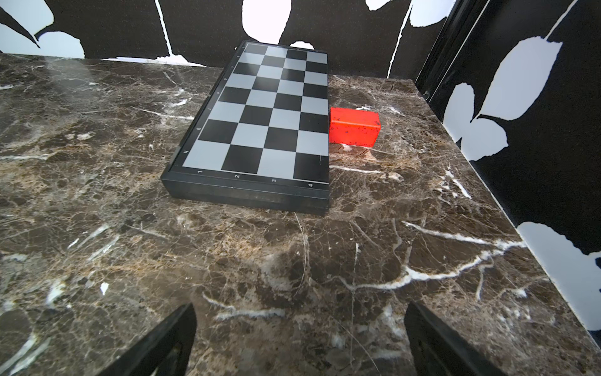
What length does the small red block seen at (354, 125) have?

around 5.8 centimetres

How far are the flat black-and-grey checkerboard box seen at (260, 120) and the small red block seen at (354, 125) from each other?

Just about 10.5 centimetres.

